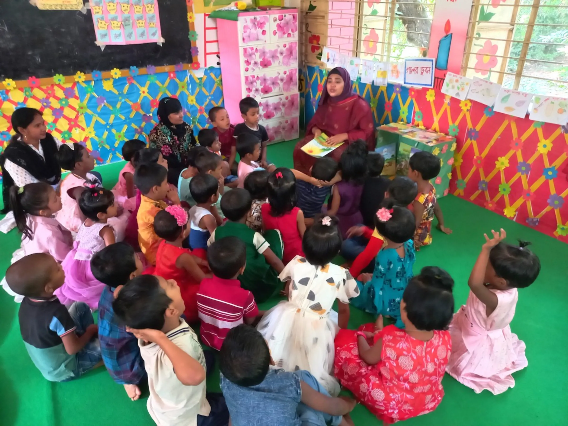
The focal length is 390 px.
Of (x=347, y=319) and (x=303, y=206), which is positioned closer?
(x=347, y=319)

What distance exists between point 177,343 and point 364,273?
1424mm

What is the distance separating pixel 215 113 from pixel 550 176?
9.67ft

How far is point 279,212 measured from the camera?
2449 millimetres

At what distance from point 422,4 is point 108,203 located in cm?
329

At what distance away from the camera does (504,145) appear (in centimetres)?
321

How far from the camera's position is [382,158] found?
2.82m

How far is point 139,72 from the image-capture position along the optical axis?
447 centimetres

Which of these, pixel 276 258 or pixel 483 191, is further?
pixel 483 191

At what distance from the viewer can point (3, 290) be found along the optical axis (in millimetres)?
2742

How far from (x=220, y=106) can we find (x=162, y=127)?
1552mm

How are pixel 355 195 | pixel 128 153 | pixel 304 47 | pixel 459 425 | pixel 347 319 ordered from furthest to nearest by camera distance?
pixel 304 47 → pixel 128 153 → pixel 355 195 → pixel 347 319 → pixel 459 425

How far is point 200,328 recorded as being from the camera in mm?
2354

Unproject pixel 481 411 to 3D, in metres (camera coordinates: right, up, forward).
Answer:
(0.95, -0.96, 1.86)

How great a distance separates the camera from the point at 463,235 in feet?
10.3

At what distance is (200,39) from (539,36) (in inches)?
150

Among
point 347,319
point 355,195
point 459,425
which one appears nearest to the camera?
point 459,425

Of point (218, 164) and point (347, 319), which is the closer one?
point (347, 319)

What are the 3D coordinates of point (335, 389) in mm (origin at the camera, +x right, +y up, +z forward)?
(252, -874, 1913)

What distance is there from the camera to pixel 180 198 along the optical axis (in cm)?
332

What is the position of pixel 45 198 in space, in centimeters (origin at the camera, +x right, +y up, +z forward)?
(-151, 9, 246)

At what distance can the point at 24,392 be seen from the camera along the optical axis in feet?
6.70

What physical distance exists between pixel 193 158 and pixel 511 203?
2720mm
